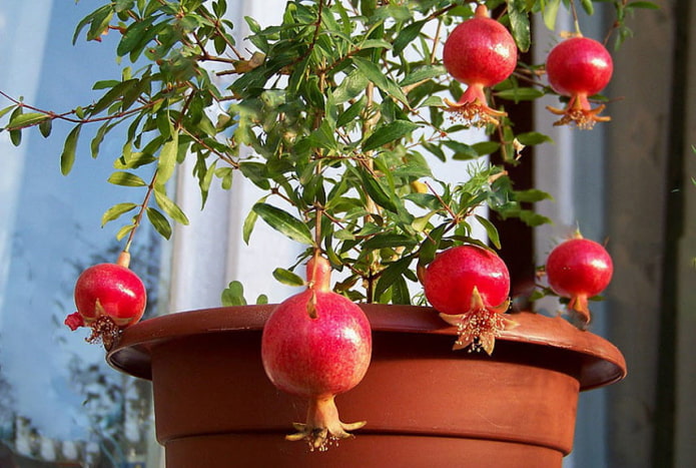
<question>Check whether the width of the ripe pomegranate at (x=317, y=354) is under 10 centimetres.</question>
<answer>yes</answer>
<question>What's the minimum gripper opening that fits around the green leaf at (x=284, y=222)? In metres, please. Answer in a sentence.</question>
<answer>The physical width of the green leaf at (x=284, y=222) comes out to 0.010 metres.</answer>
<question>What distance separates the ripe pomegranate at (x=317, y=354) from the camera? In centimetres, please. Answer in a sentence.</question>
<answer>Looking through the camera, the ripe pomegranate at (x=317, y=354) is about 49.5 centimetres away.</answer>
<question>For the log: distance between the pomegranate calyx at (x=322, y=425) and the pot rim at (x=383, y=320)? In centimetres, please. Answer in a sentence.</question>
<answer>In the real scene, the pomegranate calyx at (x=322, y=425) and the pot rim at (x=383, y=320) are separated by 6.8 centimetres, point to point.</answer>
